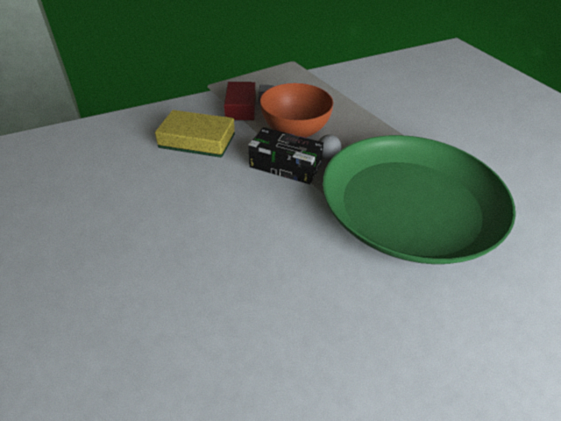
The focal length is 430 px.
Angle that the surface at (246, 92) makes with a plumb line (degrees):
90
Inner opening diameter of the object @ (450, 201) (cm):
25.6
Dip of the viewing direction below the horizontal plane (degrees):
44
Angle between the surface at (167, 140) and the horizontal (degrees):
90
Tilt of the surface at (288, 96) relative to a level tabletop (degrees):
69
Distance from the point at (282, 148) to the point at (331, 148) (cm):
8.2
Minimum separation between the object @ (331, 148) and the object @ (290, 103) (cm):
1.7
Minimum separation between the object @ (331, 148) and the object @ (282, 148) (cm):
0.5
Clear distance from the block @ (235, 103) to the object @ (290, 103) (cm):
2.4
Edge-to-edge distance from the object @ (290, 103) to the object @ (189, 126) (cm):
5.0
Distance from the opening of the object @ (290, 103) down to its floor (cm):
5.7
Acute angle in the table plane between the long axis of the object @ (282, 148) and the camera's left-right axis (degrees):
23
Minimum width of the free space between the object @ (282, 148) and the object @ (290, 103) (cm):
1.4
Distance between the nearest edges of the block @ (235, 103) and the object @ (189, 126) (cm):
3.3
